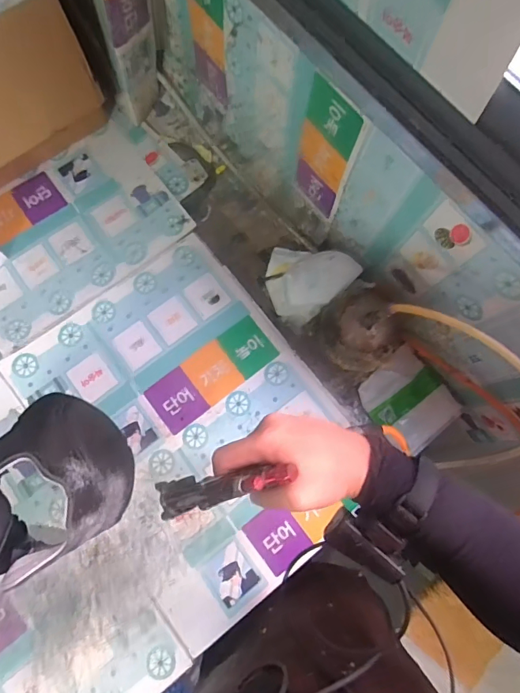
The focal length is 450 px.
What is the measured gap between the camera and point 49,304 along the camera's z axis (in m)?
0.75

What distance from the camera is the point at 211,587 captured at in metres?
0.65

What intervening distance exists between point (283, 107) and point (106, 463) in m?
0.51

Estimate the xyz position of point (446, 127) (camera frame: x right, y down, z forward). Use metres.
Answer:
(0.178, -0.209, 0.425)

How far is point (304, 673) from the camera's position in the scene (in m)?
0.46

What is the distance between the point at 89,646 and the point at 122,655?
49 mm

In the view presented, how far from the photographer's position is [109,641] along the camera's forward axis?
2.069ft

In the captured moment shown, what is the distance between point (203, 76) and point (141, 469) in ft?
2.13

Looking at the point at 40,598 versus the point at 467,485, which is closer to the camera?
the point at 40,598

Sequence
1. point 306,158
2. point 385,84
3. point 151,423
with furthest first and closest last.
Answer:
point 151,423
point 306,158
point 385,84

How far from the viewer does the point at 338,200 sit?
2.119 ft

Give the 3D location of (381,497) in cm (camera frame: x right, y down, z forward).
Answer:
(10.1, 12.6, 37.1)

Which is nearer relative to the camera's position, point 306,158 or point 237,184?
point 306,158

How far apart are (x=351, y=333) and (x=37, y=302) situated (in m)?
0.52

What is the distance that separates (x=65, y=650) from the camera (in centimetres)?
63.0

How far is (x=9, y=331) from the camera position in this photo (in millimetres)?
742

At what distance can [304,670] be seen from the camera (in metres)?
0.46

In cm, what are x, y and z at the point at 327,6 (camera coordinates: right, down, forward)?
(6.8, -34.3, 45.0)

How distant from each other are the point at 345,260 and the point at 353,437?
349mm

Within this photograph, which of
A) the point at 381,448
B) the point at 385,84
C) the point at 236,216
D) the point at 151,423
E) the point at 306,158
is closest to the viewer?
the point at 381,448

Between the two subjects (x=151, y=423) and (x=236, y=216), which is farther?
(x=236, y=216)

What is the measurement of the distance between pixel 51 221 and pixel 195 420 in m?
0.45

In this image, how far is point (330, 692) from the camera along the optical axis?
0.41 meters
